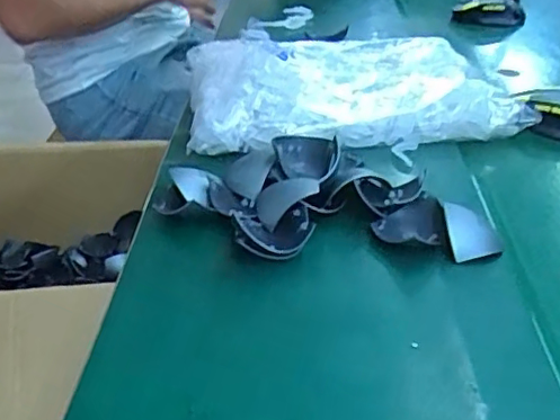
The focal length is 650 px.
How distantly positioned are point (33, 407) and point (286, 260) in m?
0.36

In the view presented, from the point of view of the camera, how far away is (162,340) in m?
0.44

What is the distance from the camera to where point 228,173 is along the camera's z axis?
593 millimetres

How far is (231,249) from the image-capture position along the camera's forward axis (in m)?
0.52

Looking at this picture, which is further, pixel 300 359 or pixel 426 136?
pixel 426 136

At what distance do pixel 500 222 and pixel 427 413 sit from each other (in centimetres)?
20.0

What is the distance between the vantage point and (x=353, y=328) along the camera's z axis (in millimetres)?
441

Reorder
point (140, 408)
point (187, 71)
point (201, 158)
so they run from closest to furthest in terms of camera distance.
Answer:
point (140, 408) → point (201, 158) → point (187, 71)

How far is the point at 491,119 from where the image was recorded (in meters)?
0.68

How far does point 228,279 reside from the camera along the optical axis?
0.49 m

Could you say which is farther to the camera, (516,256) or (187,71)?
(187,71)

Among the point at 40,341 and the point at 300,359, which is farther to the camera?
the point at 40,341

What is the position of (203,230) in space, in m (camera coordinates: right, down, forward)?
(-0.064, 0.017, 0.540)

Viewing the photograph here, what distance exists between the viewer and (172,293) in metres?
0.49

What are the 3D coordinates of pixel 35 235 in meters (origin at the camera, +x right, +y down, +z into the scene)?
(-0.388, 0.042, 1.022)

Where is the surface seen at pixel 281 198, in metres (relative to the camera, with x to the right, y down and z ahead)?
(0.001, -0.009, 0.537)

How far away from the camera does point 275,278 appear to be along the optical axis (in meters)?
0.49

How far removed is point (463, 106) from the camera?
0.67 meters

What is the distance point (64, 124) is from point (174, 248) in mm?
792

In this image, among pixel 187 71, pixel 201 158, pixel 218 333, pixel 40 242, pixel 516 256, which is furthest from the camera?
pixel 187 71

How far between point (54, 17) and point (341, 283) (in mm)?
1023

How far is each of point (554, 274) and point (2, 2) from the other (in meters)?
0.95

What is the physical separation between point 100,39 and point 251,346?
910 mm
